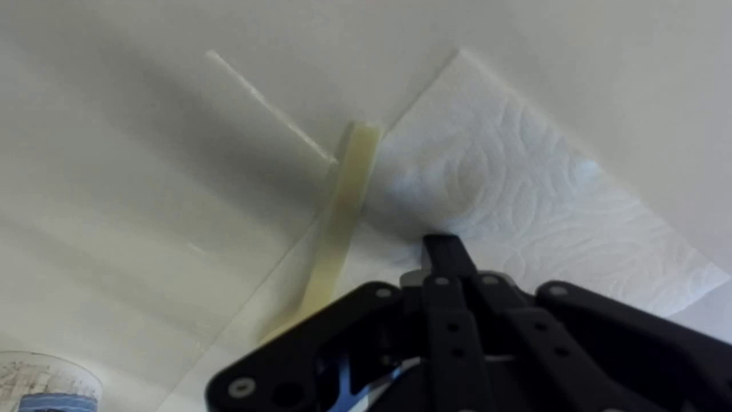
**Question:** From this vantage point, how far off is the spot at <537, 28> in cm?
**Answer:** Around 11.9 cm.

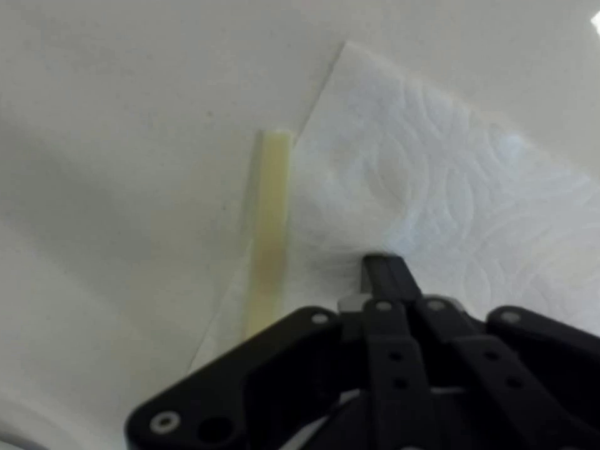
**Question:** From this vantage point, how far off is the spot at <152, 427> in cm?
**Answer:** Around 8.4 cm.

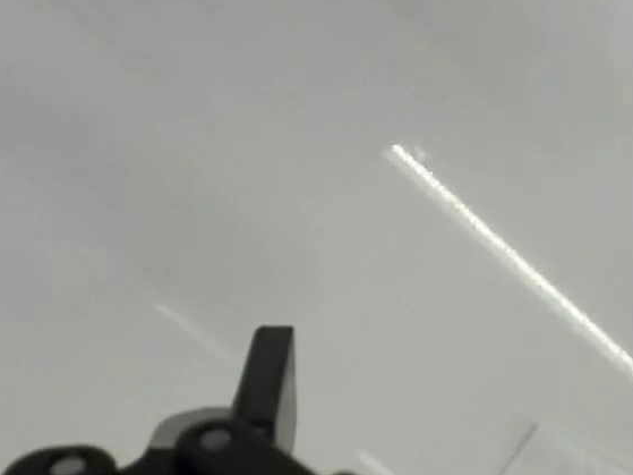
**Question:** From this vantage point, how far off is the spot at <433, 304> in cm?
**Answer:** Around 28.6 cm.

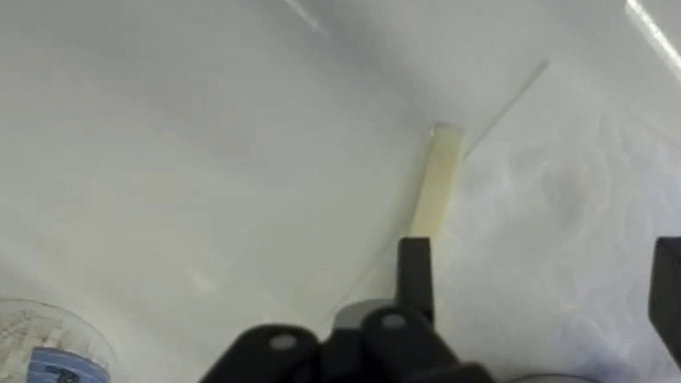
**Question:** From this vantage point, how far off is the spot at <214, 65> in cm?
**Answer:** Around 22.3 cm.

